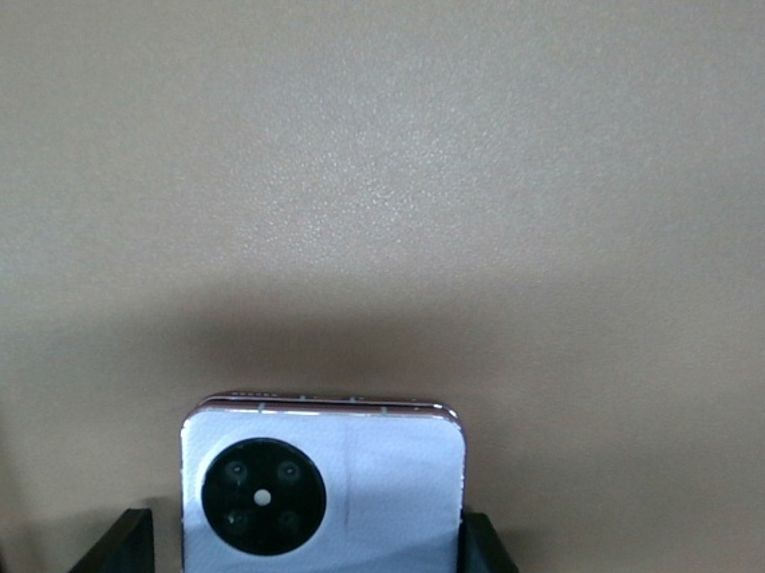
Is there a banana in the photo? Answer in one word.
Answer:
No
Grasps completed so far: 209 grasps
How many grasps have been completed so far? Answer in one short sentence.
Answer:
So far, 209 grasps have been completed.
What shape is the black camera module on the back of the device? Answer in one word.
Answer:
Round
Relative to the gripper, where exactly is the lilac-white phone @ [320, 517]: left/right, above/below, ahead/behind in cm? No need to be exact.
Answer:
1 cm to the right, 2 cm up and 3 cm back
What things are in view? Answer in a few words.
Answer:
A phone, two dark gripper fingers, a beige surface
